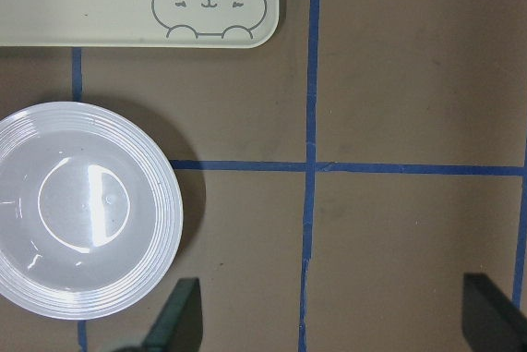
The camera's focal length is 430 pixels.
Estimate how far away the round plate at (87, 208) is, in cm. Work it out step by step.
Actual size ≈ 22.4 cm
Opposite edges: (91, 105), (91, 319)
Apparent size = 319 - 105 = 214 px
Distance from the camera = focal length × actual size / apparent size = 430 × 22.4 / 214 = 45.0 cm
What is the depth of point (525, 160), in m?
0.467
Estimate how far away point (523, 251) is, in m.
0.480
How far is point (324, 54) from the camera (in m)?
0.448
